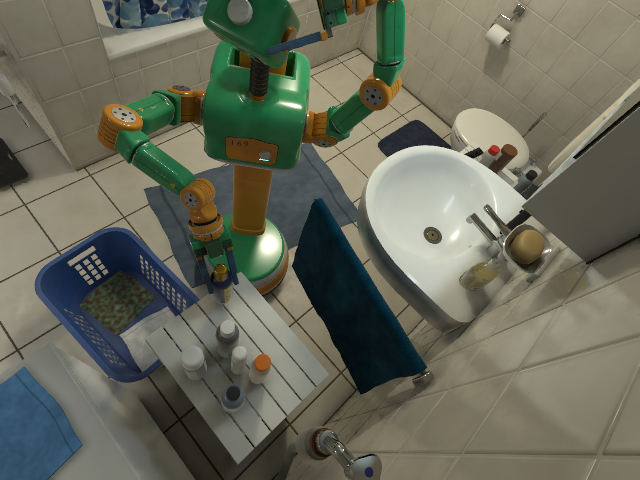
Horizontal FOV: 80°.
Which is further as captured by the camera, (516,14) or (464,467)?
(516,14)

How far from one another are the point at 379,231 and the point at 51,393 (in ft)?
2.744

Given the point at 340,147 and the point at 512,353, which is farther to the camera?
the point at 340,147

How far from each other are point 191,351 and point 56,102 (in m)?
1.437

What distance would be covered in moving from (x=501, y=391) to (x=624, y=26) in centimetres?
208.0

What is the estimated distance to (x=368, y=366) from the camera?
1081mm

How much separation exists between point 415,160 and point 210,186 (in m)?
0.763

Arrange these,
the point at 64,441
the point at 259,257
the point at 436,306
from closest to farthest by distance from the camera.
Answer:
the point at 64,441, the point at 436,306, the point at 259,257

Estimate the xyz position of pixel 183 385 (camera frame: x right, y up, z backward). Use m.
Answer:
(-0.315, -0.336, -0.875)

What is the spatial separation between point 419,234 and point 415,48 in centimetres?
186.4

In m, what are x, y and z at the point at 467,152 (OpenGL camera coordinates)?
(0.630, 0.374, -1.618)

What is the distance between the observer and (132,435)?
89.8 centimetres

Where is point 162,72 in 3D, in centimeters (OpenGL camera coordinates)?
(-77.0, 81.9, -185.2)

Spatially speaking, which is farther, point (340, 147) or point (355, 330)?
point (340, 147)

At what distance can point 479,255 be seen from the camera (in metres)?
1.111

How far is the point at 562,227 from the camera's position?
672 millimetres

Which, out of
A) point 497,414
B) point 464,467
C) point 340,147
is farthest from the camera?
point 340,147

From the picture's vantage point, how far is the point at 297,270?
132.9 centimetres

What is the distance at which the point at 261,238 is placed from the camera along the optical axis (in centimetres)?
173.3

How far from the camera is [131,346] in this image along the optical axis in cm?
157.9

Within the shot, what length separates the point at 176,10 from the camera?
5.678 ft

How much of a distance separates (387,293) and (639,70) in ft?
5.264

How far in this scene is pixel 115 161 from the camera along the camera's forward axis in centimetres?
199.7
